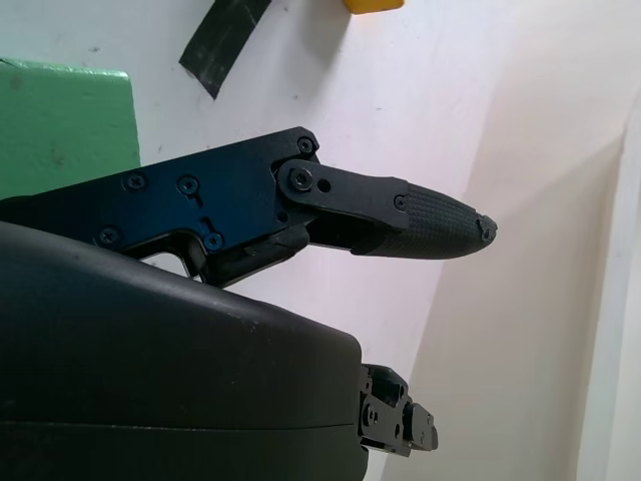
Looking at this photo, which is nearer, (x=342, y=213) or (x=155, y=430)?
(x=155, y=430)

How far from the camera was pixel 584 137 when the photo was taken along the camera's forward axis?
35.73 inches

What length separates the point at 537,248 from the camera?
0.867 meters

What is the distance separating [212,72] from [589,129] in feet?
3.198

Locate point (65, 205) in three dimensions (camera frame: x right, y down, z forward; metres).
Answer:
(-0.047, -0.006, 0.069)

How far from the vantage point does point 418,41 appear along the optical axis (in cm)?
44.1

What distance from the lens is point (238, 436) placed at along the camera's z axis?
0.065 m

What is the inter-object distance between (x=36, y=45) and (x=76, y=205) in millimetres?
124

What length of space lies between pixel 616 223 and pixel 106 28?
2.532ft

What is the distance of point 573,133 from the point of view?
2.999 ft

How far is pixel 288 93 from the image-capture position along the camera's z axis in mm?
278

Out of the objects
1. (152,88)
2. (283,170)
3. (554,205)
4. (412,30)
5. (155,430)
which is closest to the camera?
(155,430)

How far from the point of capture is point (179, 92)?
0.206m

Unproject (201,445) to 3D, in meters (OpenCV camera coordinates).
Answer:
(-0.020, 0.031, 0.060)

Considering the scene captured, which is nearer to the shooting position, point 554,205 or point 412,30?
point 412,30

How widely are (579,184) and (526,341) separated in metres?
0.382

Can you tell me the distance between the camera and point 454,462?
2.531ft

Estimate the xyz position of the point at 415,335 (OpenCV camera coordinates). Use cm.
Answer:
(13.4, 14.6, 61.5)

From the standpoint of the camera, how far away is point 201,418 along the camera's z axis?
0.199ft

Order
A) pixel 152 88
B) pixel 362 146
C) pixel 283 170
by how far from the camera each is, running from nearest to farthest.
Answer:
pixel 283 170, pixel 152 88, pixel 362 146

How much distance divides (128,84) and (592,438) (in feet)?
2.387

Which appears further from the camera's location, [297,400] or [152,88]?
[152,88]

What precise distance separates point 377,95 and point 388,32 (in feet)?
0.207
